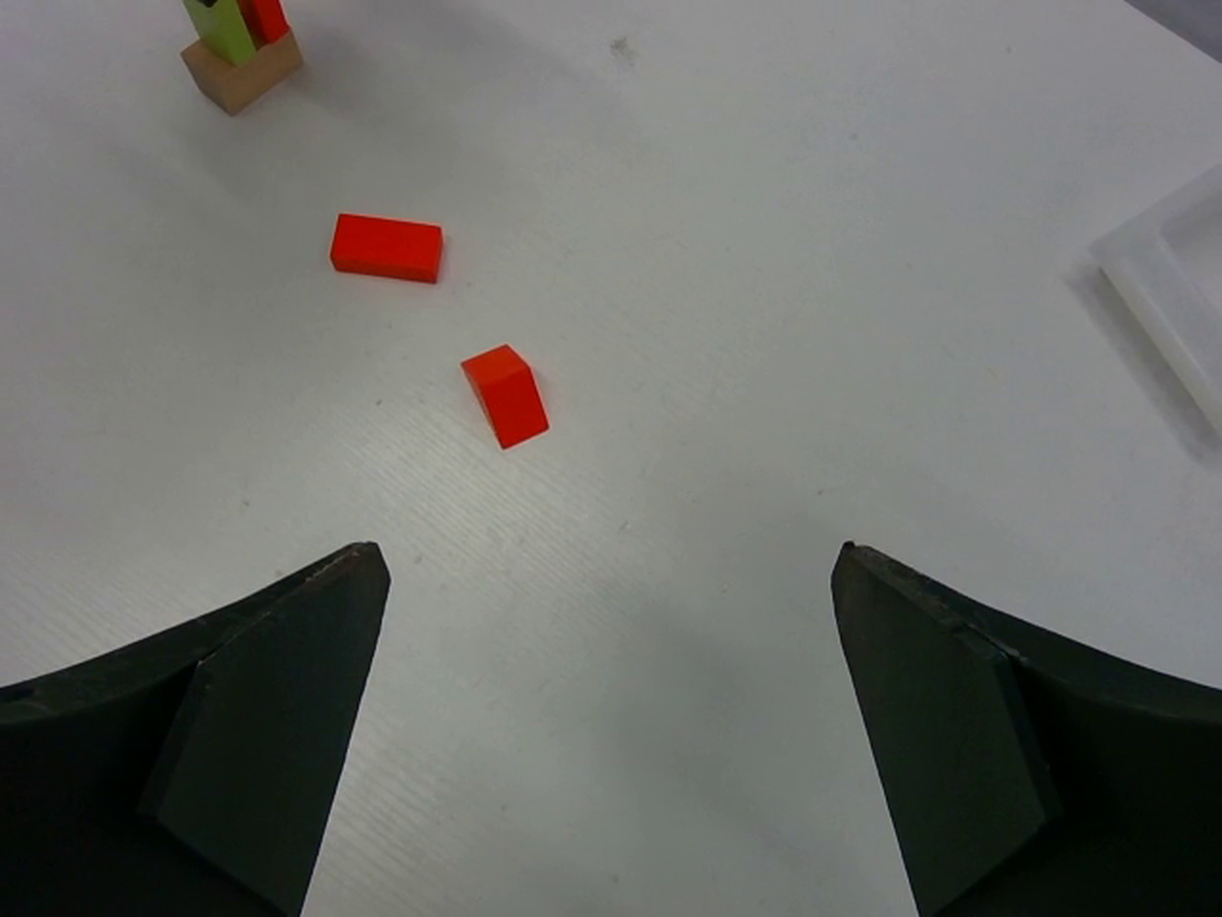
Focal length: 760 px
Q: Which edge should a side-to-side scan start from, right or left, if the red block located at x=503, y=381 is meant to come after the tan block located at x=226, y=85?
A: Left
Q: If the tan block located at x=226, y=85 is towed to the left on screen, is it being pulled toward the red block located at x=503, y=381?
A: No
